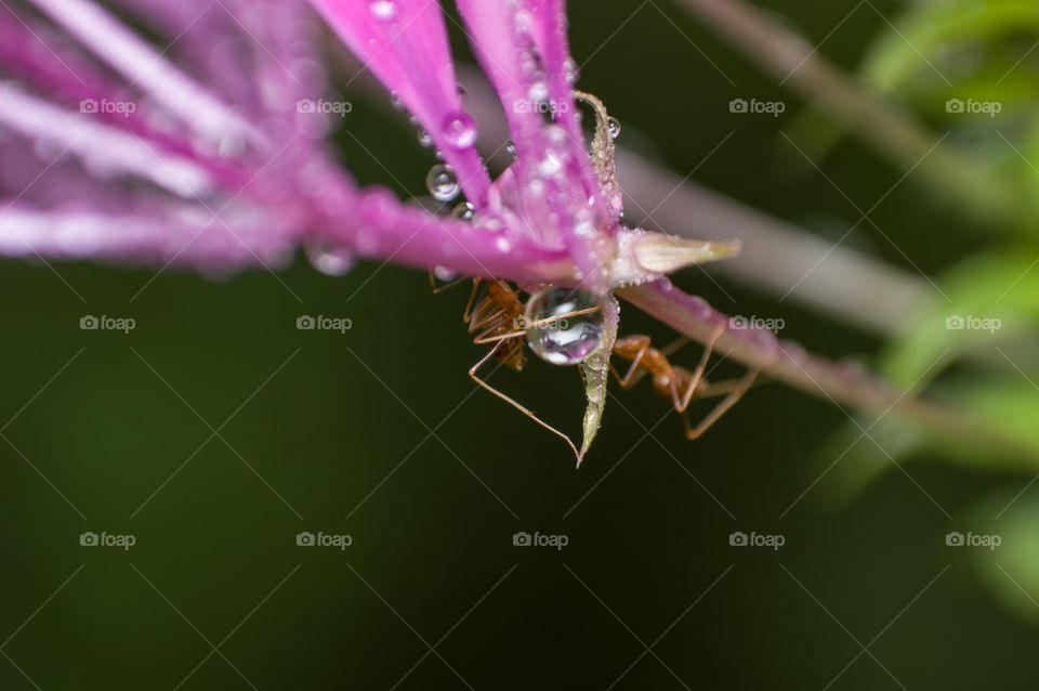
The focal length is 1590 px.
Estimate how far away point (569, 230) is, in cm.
5.9
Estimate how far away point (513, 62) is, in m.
0.06
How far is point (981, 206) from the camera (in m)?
0.09
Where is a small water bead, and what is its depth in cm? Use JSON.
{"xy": [566, 328], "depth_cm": 6.2}
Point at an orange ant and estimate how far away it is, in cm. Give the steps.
Pixel: (635, 349)
Edge pixels: (434, 290), (739, 398)
Apparent size = sqrt((739 - 434)**2 + (398 - 290)**2) = 324 px
Real size ~ 1.4 cm
Depth = focal length * real size / apparent size = 1590 * 1.4 / 324 = 6.9 cm
